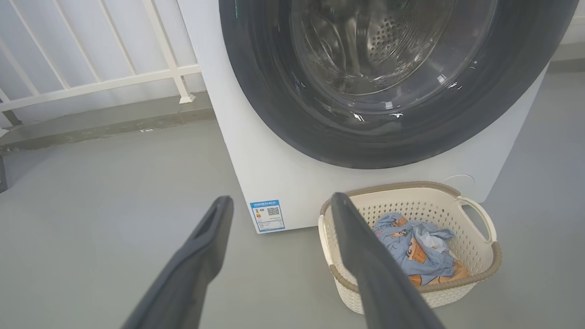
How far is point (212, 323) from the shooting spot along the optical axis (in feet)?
1.630

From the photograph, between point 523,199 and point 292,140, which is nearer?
point 292,140

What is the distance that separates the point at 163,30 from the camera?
1003 mm

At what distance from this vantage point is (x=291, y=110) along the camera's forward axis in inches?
15.71

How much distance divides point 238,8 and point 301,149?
23.2cm

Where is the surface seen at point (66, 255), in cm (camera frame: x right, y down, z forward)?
(-63.5, 25.6, 67.9)

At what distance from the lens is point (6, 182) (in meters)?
1.041

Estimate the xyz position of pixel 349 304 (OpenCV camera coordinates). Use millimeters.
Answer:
(103, 254, 459)

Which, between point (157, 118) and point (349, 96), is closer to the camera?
point (349, 96)

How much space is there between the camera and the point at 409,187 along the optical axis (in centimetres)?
54.3

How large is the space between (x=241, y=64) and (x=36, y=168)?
1.360m

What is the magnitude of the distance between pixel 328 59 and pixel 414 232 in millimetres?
370

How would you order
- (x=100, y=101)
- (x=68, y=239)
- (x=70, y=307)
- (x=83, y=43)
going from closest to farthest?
(x=70, y=307) → (x=68, y=239) → (x=83, y=43) → (x=100, y=101)

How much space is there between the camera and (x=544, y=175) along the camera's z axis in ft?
2.241

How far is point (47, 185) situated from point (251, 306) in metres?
1.051

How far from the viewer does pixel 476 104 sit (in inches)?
15.88

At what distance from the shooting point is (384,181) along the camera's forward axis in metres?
0.547

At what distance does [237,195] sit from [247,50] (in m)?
0.518

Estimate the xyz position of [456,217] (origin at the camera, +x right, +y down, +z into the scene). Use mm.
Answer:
(321, 104, 496)

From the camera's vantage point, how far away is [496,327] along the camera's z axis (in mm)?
430

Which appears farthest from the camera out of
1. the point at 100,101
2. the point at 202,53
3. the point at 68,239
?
the point at 100,101

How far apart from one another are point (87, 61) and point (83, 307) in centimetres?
102.8

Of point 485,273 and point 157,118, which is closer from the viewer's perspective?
point 485,273
